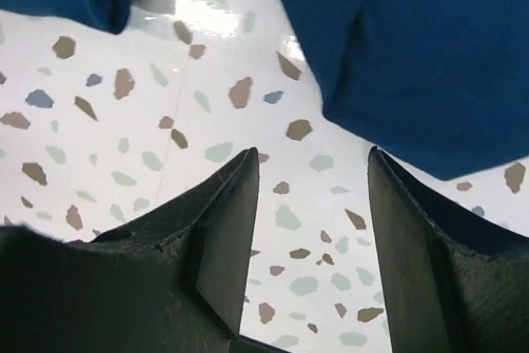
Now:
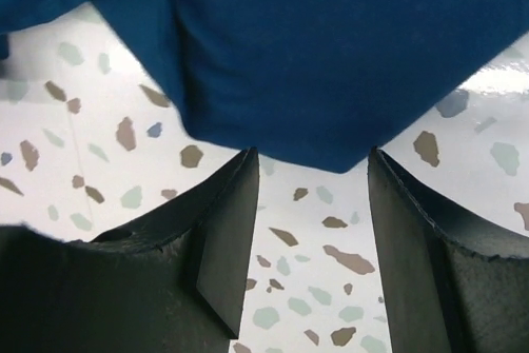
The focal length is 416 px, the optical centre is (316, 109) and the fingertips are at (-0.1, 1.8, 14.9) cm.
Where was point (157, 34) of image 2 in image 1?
[338, 18]
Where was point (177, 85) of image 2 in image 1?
[336, 68]
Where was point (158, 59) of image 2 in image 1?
[327, 40]
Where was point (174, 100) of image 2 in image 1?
[320, 79]
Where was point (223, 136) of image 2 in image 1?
[356, 124]
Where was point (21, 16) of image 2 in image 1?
out of view
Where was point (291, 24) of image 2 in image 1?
[455, 45]
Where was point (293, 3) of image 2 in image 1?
[465, 28]
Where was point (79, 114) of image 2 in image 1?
[199, 60]
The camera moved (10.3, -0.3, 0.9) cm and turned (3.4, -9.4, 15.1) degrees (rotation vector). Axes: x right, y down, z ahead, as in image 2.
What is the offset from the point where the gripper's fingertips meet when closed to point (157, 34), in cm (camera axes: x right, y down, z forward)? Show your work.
Match in image 1: (338, 18)
Lens distortion: small
Corrected for the turn = (338, 18) rotated by (-3.4, 9.4, -15.1) degrees = (385, 30)
Shift in x = 385 − 157 = 228 px
Pixels from centre = 385 − 316 = 69 px
Depth = (focal length × move right − pixels from centre × move ahead) / shift = (416 × 10.3 − 69 × 0.9) / 228 = (4284.8 − 62.1) / 228 = 4222.7 / 228 = 18.5 cm
Right of the camera = (x − centre x) × depth / focal length = (157 − 316) × 18.5 / 416 = -7.1 cm
Down from the camera = (y − centre y) × depth / focal length = (34 − 109) × 18.5 / 416 = -3.3 cm
From the fingertips = (right, down, depth) − fingertips = (-7.1, -3.3, 18.5) − (-0.1, 1.8, 14.9) = (-7.0, -5.1, 3.6) cm
Between the fingers? no
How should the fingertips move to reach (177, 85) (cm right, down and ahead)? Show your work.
Match in image 1: (336, 68)
Lens distortion: small
Corrected for the turn = (336, 68) rotated by (-3.4, 9.4, -15.1) degrees = (396, 79)
Shift in x = 396 − 177 = 219 px
Pixels from centre = 396 − 316 = 80 px
Depth = (focal length × move right − pixels from centre × move ahead) / shift = (416 × 10.3 − 80 × 0.9) / 219 = (4284.8 − 72) / 219 = 4212.8 / 219 = 19.2 cm
Right of the camera = (x − centre x) × depth / focal length = (177 − 316) × 19.2 / 416 = -6.4 cm
Down from the camera = (y − centre y) × depth / focal length = (85 − 109) × 19.2 / 416 = -1.1 cm
From the fingertips = (right, down, depth) − fingertips = (-6.4, -1.1, 19.2) − (-0.1, 1.8, 14.9) = (-6.3, -2.9, 4.3) cm
Between the fingers? no
